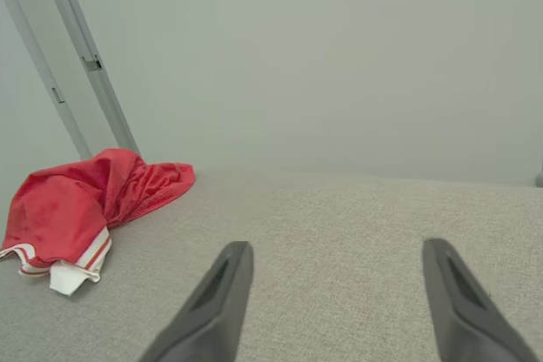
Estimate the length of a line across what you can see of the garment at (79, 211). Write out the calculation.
Physical span ~ 18.3 cm
Opposite edges: (20, 272), (136, 154)
Span in the image = sqrt((136 - 20)**2 + (272 - 154)**2) = 165 px
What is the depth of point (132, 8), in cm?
86.8
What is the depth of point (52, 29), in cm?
91.5
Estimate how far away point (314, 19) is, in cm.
71.8
